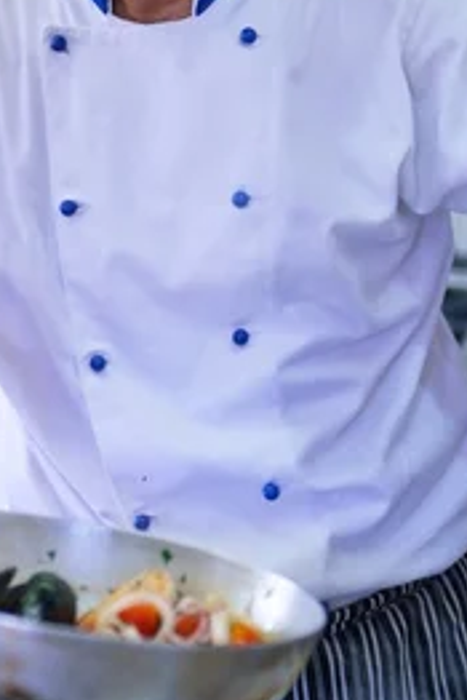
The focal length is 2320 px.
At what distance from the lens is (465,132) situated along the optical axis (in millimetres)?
1936

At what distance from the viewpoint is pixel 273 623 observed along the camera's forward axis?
140cm

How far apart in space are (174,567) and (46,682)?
19 centimetres

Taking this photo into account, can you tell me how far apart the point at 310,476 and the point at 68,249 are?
0.29 meters

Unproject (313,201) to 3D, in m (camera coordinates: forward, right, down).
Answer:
(1.98, 0.07, -0.13)

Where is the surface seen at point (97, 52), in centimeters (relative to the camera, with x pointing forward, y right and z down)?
(200, -12, -26)

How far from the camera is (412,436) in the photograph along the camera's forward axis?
202cm

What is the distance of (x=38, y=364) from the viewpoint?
2.05 meters

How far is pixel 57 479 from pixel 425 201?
407 millimetres

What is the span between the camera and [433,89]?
197cm

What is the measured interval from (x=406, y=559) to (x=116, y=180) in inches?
16.2

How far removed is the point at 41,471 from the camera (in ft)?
6.79

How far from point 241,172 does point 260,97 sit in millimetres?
66

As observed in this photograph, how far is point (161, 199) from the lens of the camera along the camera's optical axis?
201 cm

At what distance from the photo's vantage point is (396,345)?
6.63 ft

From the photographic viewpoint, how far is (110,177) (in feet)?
6.58

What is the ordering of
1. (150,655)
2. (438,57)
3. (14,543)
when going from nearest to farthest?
(150,655)
(14,543)
(438,57)

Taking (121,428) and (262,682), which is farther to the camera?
(121,428)

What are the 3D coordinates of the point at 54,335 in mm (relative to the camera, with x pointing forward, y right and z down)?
(2041, -157, -13)

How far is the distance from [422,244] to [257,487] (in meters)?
0.27

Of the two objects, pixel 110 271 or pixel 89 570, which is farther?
pixel 110 271

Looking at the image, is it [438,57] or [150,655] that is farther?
[438,57]

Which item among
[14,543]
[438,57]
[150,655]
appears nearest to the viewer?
[150,655]
